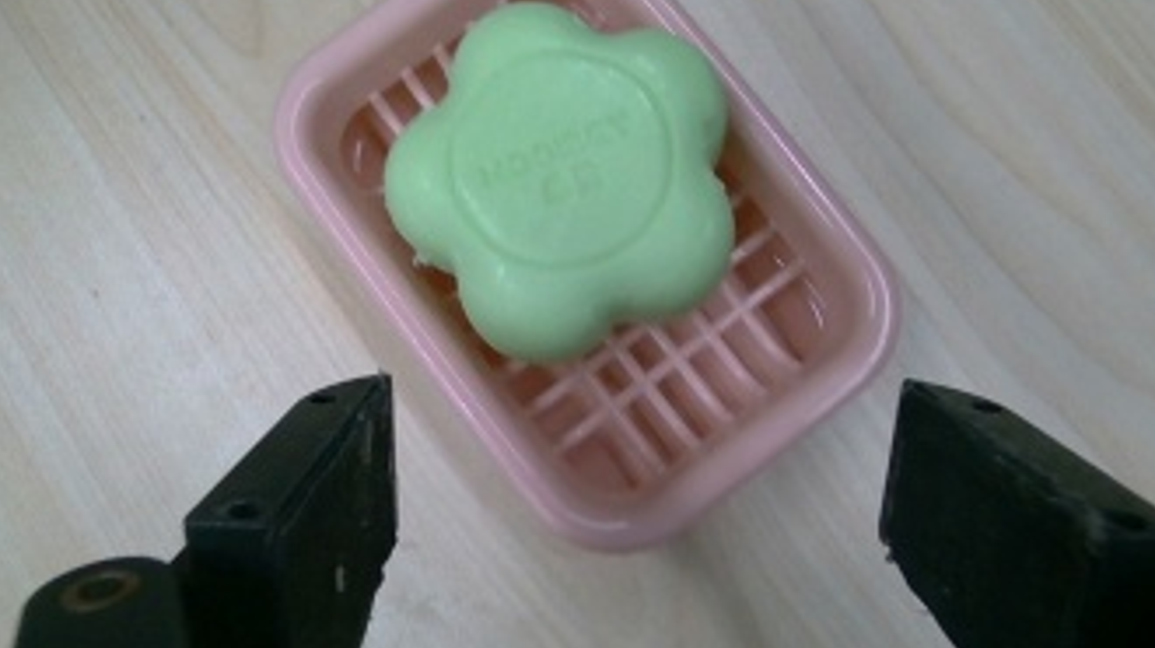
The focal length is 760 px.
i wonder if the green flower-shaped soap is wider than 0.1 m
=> no
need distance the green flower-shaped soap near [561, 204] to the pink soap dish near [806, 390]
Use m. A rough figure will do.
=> 0.06 m
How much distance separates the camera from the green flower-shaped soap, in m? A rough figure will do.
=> 0.13 m
